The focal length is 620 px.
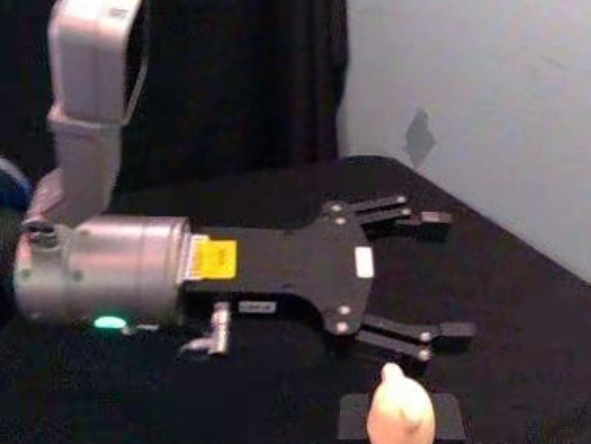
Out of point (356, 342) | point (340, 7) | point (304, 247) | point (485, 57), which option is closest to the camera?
point (356, 342)

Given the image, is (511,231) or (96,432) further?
(511,231)

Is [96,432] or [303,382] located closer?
[96,432]

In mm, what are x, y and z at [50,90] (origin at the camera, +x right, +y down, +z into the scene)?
(-318, -173, 849)

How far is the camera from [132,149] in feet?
2.997

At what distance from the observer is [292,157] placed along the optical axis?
964mm

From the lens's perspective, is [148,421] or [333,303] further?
[148,421]

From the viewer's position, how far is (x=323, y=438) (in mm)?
389

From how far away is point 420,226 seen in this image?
353mm

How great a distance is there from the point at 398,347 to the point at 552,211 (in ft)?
1.141

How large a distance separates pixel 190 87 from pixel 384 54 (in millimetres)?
287

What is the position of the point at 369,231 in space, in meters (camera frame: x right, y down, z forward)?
(0.043, 0.005, 0.353)

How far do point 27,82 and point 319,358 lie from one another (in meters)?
0.591

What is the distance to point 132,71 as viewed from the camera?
0.227m

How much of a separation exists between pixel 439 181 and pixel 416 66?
14.3 cm

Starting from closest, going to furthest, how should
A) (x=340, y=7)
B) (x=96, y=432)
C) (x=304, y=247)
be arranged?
(x=304, y=247) → (x=96, y=432) → (x=340, y=7)

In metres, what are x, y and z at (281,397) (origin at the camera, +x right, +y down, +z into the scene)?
(-0.009, 0.119, 0.424)

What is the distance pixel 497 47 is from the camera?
597 mm

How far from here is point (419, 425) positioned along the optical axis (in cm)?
13.6

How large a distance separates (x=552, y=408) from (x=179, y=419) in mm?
246

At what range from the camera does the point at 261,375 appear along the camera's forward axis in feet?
1.463

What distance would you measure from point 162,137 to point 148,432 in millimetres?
588

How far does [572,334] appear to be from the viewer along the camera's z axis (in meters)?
0.466
